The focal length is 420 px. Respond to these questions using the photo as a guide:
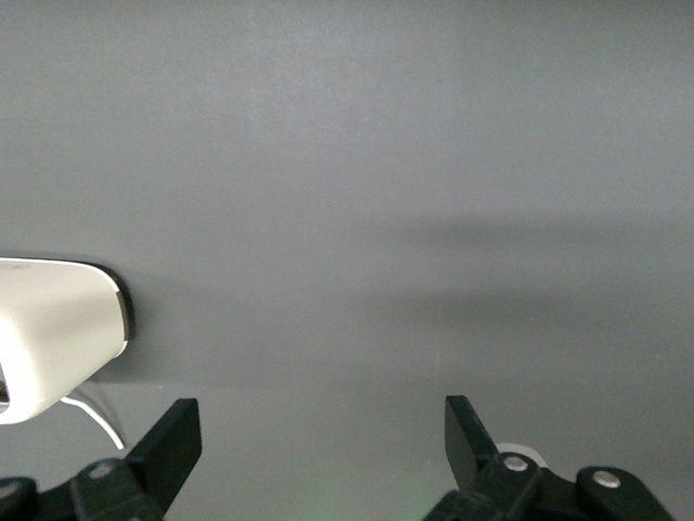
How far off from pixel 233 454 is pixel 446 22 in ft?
2.009

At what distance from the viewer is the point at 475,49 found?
0.422m

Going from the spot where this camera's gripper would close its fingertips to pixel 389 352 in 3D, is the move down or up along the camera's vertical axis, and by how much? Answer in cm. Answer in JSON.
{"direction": "down", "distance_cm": 4.8}

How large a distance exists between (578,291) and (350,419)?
1.081ft

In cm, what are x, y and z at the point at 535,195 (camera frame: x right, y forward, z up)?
(20.2, 45.7, 7.6)

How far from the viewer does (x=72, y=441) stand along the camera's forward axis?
634 millimetres

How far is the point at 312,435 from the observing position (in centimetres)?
58.3

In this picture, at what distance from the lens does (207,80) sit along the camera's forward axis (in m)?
0.457

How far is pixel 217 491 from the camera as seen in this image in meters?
0.633

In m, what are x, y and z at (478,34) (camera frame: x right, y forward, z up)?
(0.128, 0.417, 0.231)

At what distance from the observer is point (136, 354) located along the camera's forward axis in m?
0.574

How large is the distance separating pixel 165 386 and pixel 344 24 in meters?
0.512

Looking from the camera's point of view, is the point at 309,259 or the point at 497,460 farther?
the point at 309,259

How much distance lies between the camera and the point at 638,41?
40.5cm

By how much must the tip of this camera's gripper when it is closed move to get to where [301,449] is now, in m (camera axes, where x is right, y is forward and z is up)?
(-0.058, 0.429, -0.199)

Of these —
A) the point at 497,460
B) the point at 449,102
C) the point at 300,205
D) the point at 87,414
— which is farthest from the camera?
the point at 87,414

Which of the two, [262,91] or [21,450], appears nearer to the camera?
[262,91]

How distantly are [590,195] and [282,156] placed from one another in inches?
13.40

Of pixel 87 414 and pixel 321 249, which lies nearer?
pixel 321 249

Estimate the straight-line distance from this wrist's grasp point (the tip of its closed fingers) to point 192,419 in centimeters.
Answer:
4.9

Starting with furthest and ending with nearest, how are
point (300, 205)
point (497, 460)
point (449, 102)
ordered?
point (300, 205) > point (449, 102) > point (497, 460)

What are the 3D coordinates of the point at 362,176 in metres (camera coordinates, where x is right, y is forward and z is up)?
(0.014, 0.471, 0.099)

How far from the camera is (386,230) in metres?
0.486

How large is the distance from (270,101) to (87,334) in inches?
13.10

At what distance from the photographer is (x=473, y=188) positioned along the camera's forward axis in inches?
18.18

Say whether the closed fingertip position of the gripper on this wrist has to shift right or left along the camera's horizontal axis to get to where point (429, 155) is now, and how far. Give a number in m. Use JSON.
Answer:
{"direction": "right", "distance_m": 0.097}

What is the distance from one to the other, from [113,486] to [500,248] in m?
0.447
